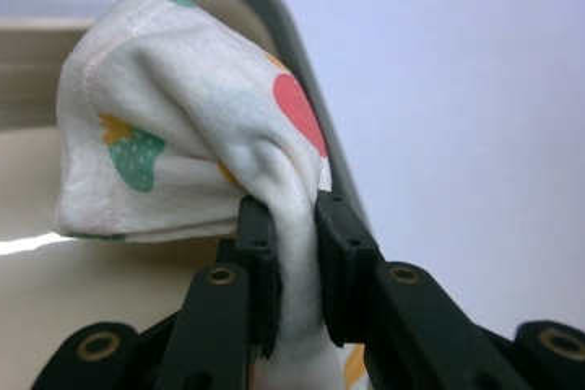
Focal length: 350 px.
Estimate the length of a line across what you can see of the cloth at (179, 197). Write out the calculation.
Physical span ≈ 8.1 cm
Opposite edges: (59, 205), (327, 188)
Span in pixels = √((327 - 59)² + (205 - 188)²) = 269 px
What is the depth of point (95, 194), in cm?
10.6
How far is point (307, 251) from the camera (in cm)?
8.7
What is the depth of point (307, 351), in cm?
8.5
